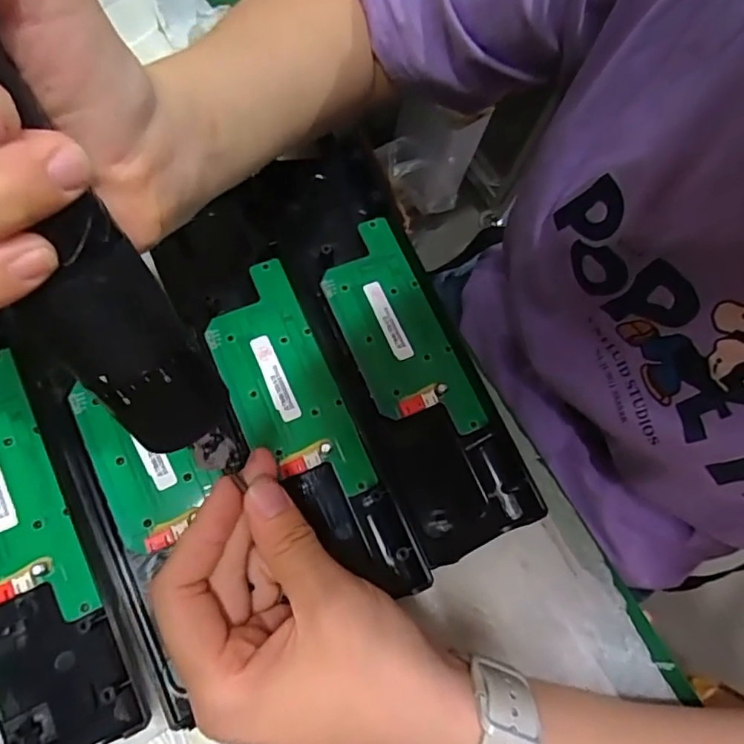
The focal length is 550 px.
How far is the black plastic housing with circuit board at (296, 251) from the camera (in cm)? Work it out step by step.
Endpoints: (225, 193), (432, 583)
Physical size ≈ 23.5 cm
Size in pixels = sqrt((432 - 225)^2 + (583 - 193)^2) = 442 px
Distance from the camera = focal length * physical size / size in pixels = 550 * 23.5 / 442 = 29.2 cm
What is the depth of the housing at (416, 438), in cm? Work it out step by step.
Endpoints: (296, 159), (486, 542)
Physical size ≈ 24.6 cm
Size in pixels = sqrt((486 - 296)^2 + (542 - 159)^2) = 428 px
Distance from the camera = focal length * physical size / size in pixels = 550 * 24.6 / 428 = 31.6 cm
